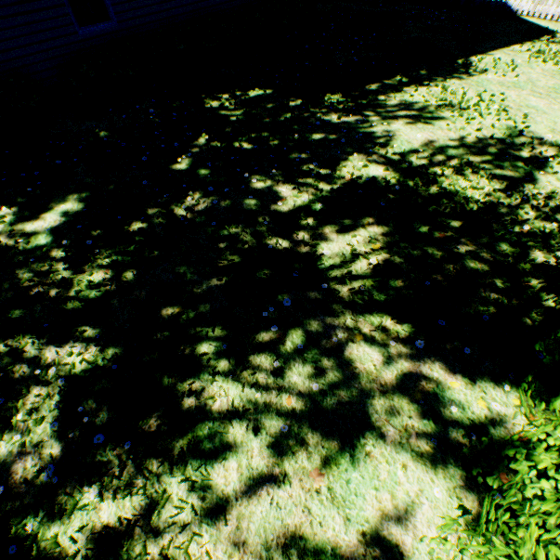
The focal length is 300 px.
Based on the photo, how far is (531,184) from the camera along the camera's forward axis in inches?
203

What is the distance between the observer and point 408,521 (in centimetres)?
251

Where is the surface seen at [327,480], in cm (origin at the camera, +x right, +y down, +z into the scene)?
(43, 183, 269)

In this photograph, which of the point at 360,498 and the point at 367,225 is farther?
the point at 367,225

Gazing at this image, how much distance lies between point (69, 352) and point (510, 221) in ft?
20.9

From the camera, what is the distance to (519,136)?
20.1 feet

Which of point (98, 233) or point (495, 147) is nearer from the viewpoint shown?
point (98, 233)

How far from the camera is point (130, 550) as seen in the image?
243cm

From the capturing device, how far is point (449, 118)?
660 centimetres

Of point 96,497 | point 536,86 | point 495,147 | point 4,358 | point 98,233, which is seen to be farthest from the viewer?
point 536,86

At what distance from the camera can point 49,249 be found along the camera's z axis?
175 inches

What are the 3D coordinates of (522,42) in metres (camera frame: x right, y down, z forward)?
(7.58, -7.42, 9.37)

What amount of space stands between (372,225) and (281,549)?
4055mm

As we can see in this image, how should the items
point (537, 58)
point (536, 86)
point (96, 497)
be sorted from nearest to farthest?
point (96, 497), point (536, 86), point (537, 58)

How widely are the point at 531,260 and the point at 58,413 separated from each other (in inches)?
242

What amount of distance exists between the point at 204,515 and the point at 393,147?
6432mm

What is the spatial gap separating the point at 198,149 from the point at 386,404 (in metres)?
5.60

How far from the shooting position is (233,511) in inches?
101

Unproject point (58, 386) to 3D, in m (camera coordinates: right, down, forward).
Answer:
(-2.42, 1.17, 3.23)

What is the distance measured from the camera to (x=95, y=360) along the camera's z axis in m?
3.40

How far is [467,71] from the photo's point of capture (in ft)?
26.3

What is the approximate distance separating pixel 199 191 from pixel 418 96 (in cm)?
596

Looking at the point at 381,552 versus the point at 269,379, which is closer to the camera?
the point at 381,552
